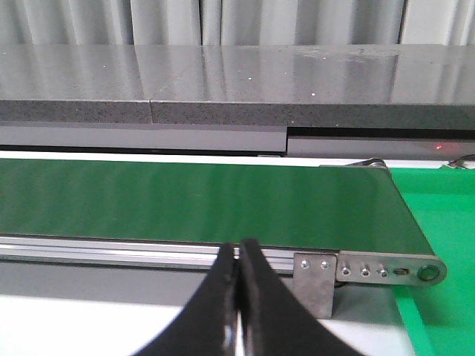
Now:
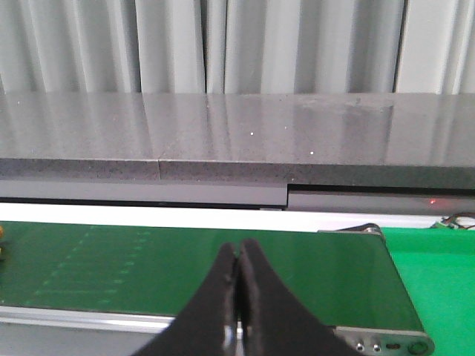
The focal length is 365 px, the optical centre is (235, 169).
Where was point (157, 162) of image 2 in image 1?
[149, 103]
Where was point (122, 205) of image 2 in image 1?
[114, 152]
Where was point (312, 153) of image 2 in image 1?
[313, 94]
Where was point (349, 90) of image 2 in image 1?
[352, 42]
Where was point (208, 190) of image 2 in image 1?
[204, 134]
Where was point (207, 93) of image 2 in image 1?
[203, 45]
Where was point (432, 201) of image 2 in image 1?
[438, 146]
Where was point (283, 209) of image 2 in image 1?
[282, 156]
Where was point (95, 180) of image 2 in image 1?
[83, 124]
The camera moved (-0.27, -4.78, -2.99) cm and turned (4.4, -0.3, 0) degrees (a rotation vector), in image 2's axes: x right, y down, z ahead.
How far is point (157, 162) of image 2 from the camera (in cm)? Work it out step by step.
Same point in image 1: (149, 103)
Lens distortion: small
Without the rotation = (149, 103) rotated by (-4.4, 0.3, 0) degrees = (152, 132)
Disparity in y = 132 - 162 = -30 px
Pixels from centre = 132 - 169 = -37 px
Depth = (focal length * move down - pixels from centre * move ahead) / disparity = (365 * (-4.78) - (-37) * (-2.99)) / (-30) = (-1744.7 - 110.63) / (-30) = -1855.33 / (-30) = 61.8 cm
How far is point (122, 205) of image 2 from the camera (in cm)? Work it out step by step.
Same point in image 1: (114, 152)
Lens distortion: small
Without the rotation = (114, 152) rotated by (-4.4, 0.3, 0) degrees = (116, 180)
Disparity in y = 180 - 205 = -25 px
Pixels from centre = 180 - 169 = 11 px
Depth = (focal length * move down - pixels from centre * move ahead) / disparity = (365 * (-4.78) - 11 * (-2.99)) / (-25) = (-1744.7 - (-32.89)) / (-25) = -1711.81 / (-25) = 68.5 cm
